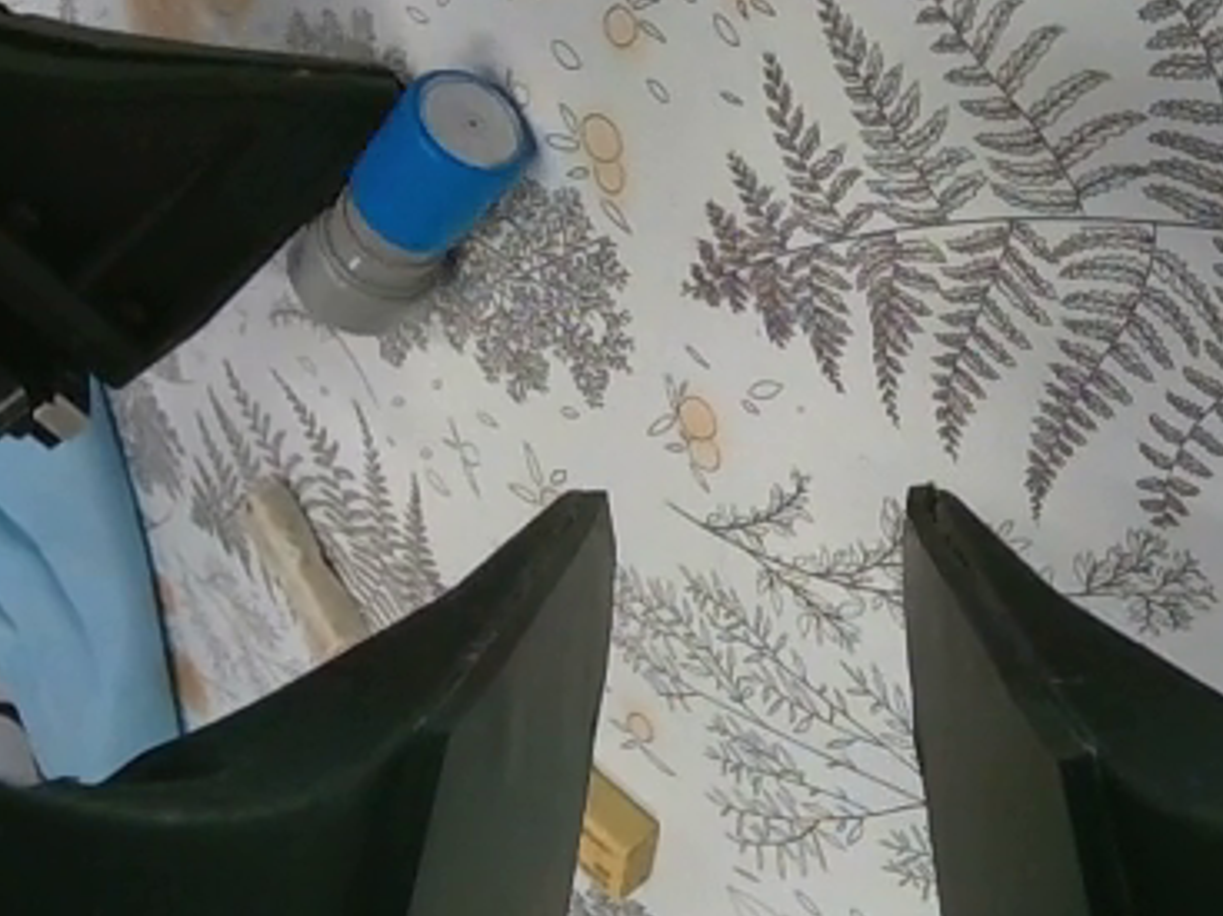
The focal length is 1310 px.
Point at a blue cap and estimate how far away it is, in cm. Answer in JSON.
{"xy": [451, 144], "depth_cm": 26.4}
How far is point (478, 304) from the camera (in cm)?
30.9
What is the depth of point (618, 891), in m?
0.328
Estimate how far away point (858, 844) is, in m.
0.280
